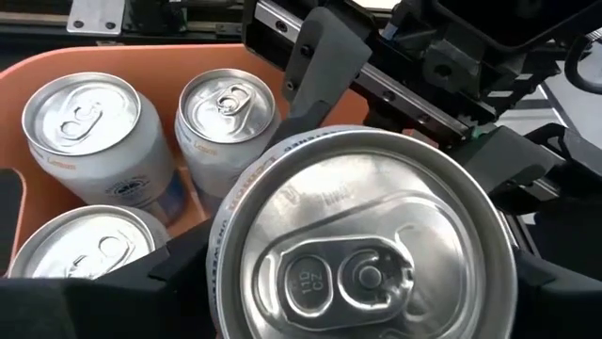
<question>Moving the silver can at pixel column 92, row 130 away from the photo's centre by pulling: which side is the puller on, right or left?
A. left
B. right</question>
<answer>A</answer>
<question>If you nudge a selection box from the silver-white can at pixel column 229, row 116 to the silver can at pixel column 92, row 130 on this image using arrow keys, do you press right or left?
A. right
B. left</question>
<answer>B</answer>
